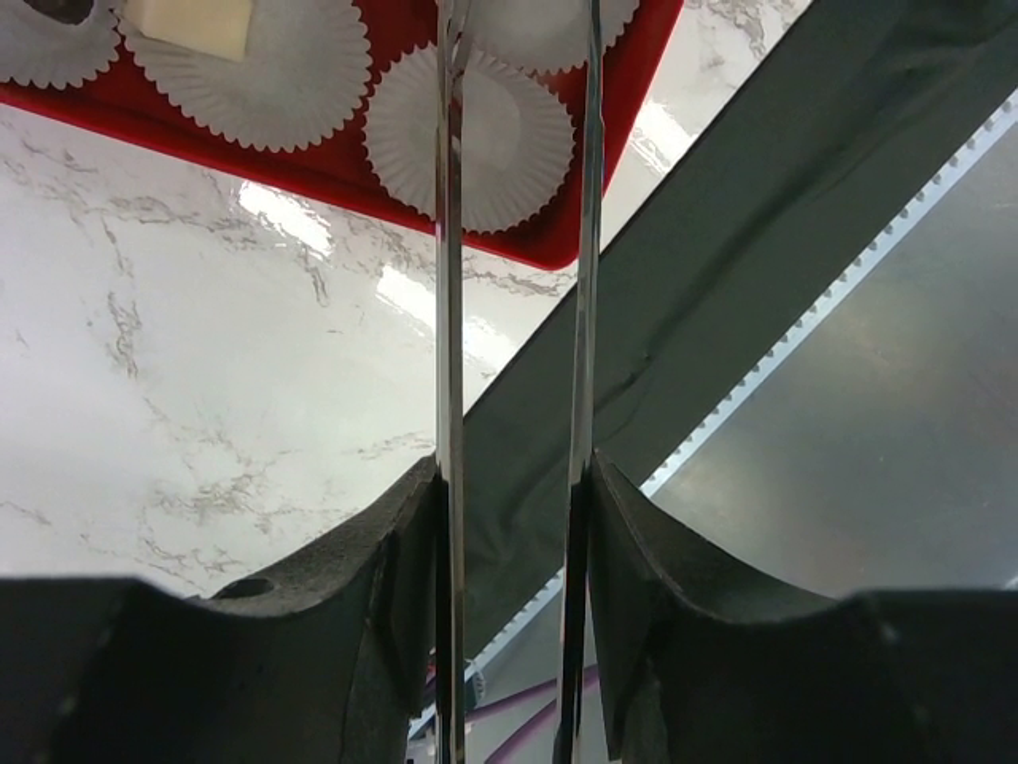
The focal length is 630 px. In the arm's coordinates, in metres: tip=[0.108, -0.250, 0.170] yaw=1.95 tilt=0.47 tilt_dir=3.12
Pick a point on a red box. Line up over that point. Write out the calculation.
Red box: pixel (121, 107)
Spot straight below the gripper: (448, 279)
Offset right in the picture ~ -0.112 m
Offset up in the picture ~ 0.077 m
Picture right, in the arm's axes = (cos(yaw), sin(yaw)) = (cos(1.95), sin(1.95)) = (-0.370, 0.929)
Picture up, in the arm's axes = (-sin(yaw), cos(yaw)) = (-0.929, -0.370)
Move = offset right * picture right + offset up * picture up = -0.112 * (-0.370, 0.929) + 0.077 * (-0.929, -0.370) = (-0.030, -0.133) m
Target = tip + move = (0.108, -0.250) + (-0.030, -0.133) = (0.078, -0.383) m
Length of the move = sqrt((-0.030)**2 + (-0.133)**2) = 0.136 m
Lined up already (within 0.02 m)? 0.136 >= 0.02, so no
